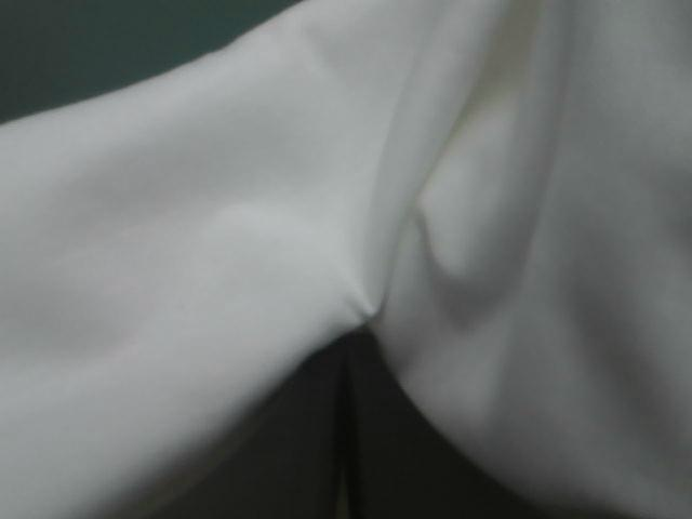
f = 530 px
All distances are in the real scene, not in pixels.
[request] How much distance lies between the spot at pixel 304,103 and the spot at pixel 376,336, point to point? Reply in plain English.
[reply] Close to 5.5 cm.
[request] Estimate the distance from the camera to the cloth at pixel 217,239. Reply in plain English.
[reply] About 11.7 cm.
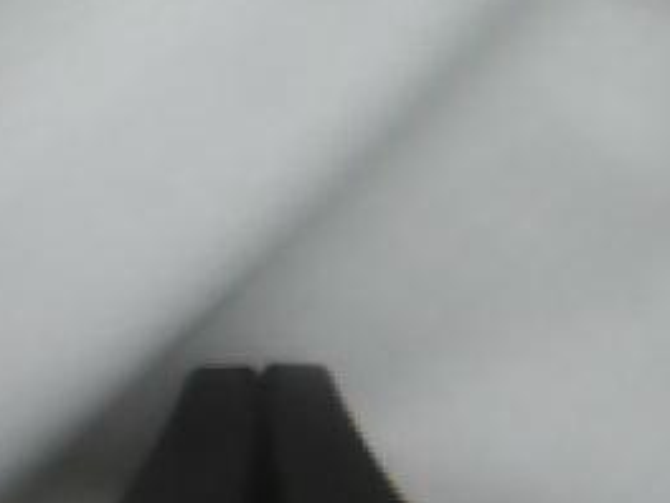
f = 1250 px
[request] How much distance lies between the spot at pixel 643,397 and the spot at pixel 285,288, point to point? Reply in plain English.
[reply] Close to 4.2 cm.
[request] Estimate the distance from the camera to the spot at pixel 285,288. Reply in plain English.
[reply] About 14.2 cm.
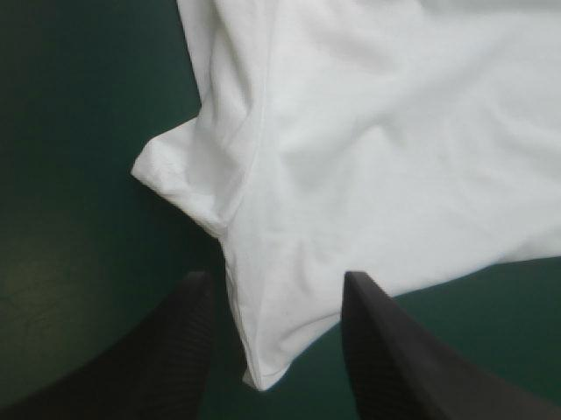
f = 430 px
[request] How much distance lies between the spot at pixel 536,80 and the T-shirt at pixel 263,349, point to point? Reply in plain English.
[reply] Close to 22.5 cm.
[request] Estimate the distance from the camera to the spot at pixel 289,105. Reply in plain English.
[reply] About 24.4 cm.
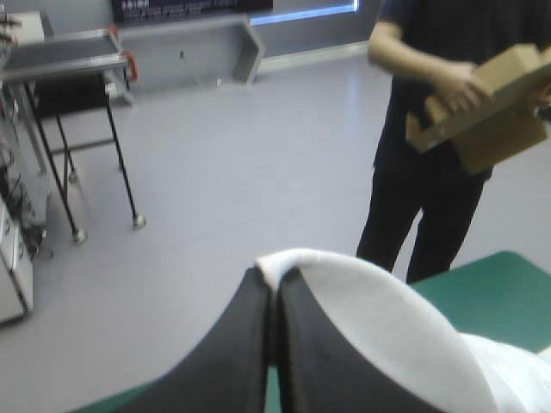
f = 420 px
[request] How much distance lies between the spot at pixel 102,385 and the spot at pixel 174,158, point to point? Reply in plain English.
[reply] Close to 206.1 cm.
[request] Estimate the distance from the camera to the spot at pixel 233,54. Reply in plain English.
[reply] About 506.7 cm.
